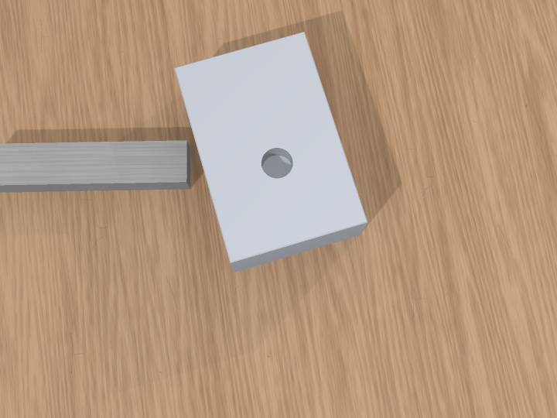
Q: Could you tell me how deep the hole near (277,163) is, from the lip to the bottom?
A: approximately 0.01 meters
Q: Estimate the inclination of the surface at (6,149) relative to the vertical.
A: approximately 90 degrees
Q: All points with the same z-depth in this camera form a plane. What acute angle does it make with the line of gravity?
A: approximately 78 degrees
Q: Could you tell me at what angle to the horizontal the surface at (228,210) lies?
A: approximately 0 degrees
